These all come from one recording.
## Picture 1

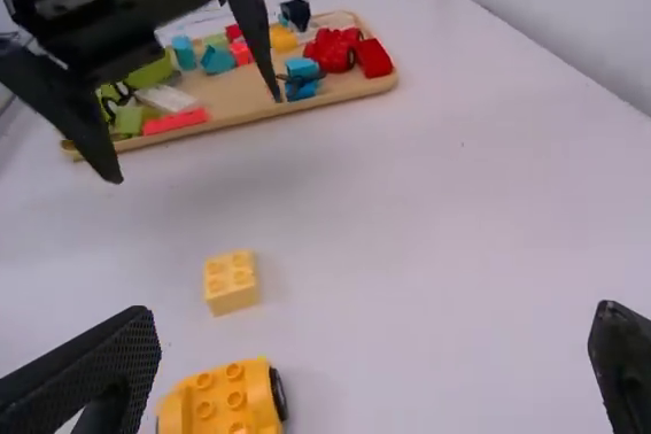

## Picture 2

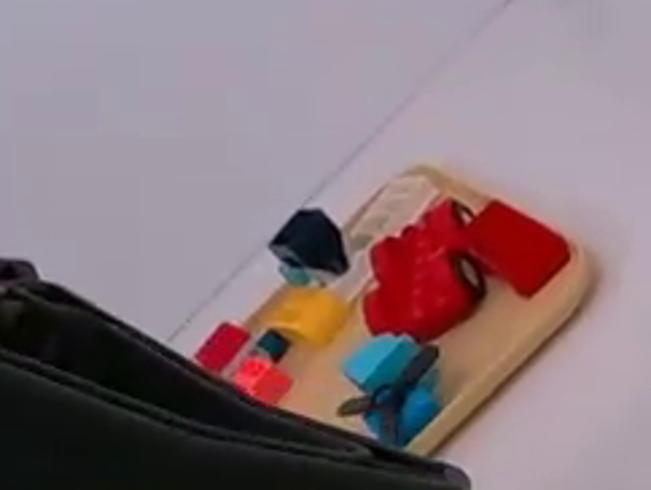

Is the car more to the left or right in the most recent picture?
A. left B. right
B. right
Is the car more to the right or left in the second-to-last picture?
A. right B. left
B. left
